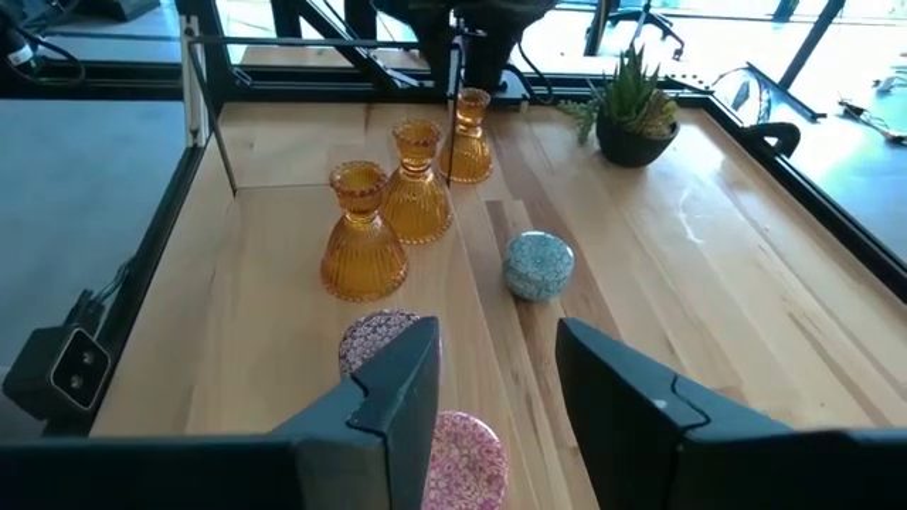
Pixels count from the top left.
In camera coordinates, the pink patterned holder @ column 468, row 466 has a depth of nine inches.
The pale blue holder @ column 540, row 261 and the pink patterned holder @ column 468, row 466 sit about eight inches from each other.
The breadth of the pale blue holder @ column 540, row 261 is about two inches.
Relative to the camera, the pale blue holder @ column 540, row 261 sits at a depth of sixteen inches.
